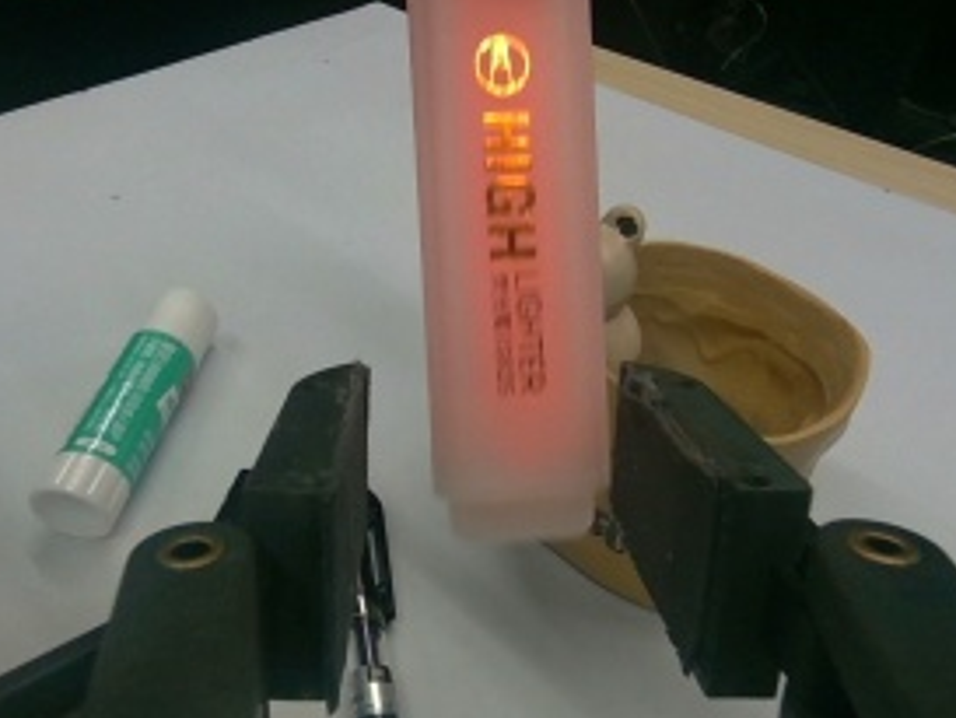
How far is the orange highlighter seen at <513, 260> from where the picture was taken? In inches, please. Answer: 4.0 in
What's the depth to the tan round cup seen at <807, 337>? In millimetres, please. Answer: 197 mm
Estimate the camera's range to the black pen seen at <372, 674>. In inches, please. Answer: 7.6 in
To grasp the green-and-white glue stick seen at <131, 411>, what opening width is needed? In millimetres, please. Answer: 25 mm
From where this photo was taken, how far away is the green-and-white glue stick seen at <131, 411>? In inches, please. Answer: 9.5 in
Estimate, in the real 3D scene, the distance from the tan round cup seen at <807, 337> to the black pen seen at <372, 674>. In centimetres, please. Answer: 14.1 cm
